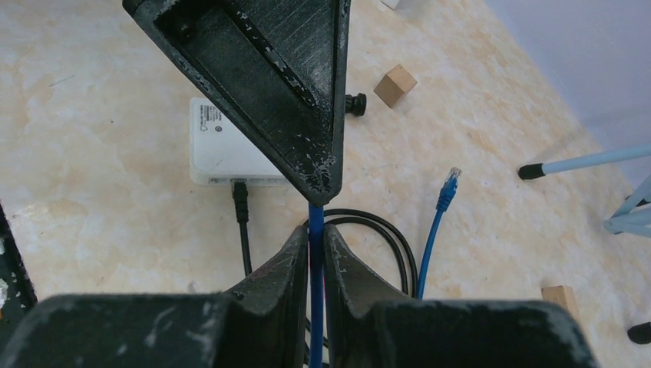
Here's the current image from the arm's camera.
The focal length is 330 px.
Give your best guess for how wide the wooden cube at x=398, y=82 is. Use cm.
approx. 4.0 centimetres
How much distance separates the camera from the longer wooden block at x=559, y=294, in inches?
approx. 13.3 inches
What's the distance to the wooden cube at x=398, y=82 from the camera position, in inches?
approx. 14.1 inches
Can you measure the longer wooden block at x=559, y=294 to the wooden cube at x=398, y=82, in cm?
approx. 27.7 centimetres
